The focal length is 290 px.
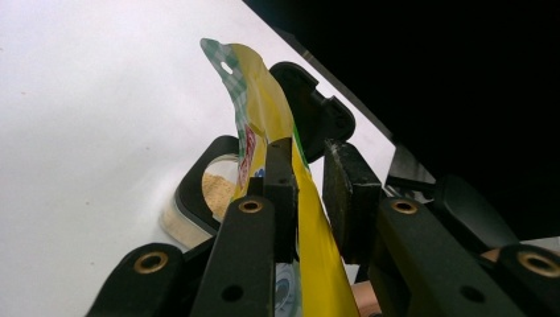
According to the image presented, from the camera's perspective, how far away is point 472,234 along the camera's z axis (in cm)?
37.8

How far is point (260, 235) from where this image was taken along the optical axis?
0.064 m

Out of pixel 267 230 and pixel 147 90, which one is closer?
pixel 267 230

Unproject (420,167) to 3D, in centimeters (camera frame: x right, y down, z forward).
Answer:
(76.1, 4.5, 154.8)

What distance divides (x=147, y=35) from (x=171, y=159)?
15.5cm

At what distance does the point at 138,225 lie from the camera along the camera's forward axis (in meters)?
0.246

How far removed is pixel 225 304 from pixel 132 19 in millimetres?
370

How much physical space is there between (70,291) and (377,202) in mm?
235

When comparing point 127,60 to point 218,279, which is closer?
point 218,279

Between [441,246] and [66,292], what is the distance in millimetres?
250

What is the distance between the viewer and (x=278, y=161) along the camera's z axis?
3.69 inches

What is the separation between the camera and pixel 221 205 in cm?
27.2

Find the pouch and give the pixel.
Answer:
(264, 112)

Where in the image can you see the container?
[205, 192]

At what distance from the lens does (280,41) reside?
1.461 ft

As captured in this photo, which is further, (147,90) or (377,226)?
(147,90)

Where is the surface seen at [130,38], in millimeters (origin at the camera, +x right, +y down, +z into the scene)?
(-165, -132, 313)

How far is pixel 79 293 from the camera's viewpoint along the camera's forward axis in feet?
0.684

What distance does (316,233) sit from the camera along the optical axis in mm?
82
